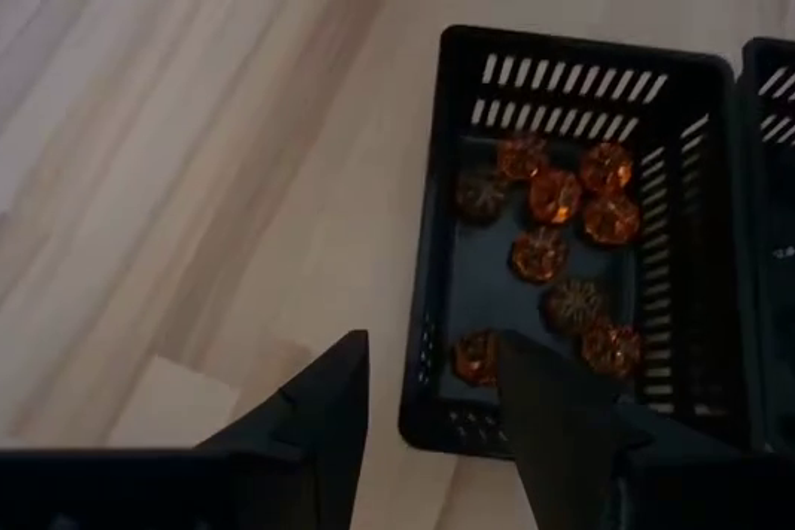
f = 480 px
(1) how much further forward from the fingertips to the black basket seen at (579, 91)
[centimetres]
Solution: ~12.4 centimetres
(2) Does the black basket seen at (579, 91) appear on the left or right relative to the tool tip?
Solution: right
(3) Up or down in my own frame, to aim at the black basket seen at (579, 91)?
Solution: up
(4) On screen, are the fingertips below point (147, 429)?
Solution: no
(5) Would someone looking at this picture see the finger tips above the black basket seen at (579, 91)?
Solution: no
